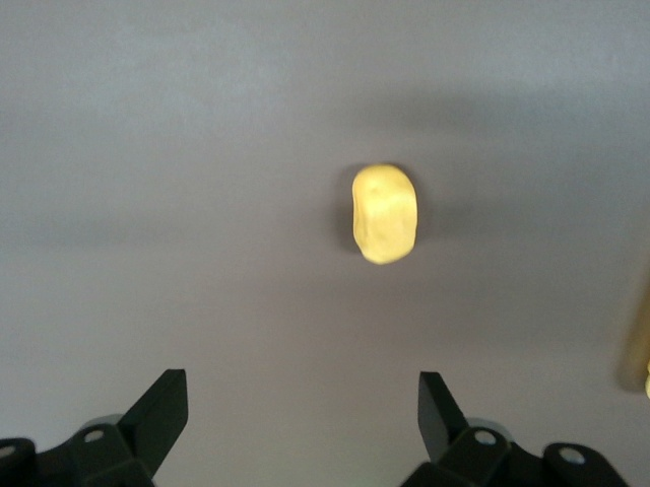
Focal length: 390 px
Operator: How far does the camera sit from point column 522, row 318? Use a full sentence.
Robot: From the viewpoint of this photo, point column 522, row 318 is 42.1 cm away.
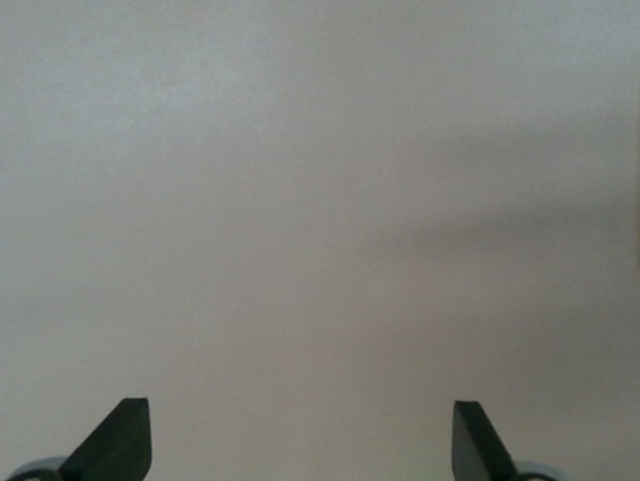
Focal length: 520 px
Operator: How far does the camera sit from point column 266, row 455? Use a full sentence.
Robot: From the viewpoint of this photo, point column 266, row 455 is 65.0 cm away.
